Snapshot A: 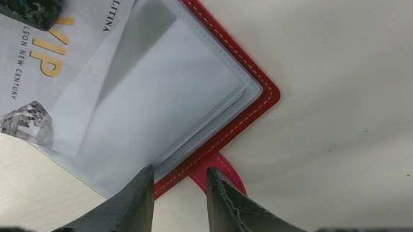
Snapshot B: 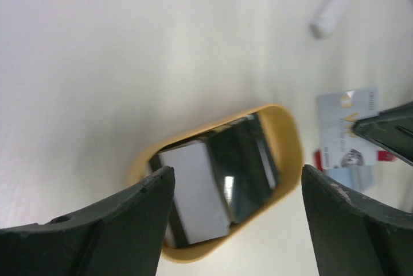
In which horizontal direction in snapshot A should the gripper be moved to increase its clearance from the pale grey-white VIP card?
right

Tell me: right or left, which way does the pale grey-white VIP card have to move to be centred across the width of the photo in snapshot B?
left

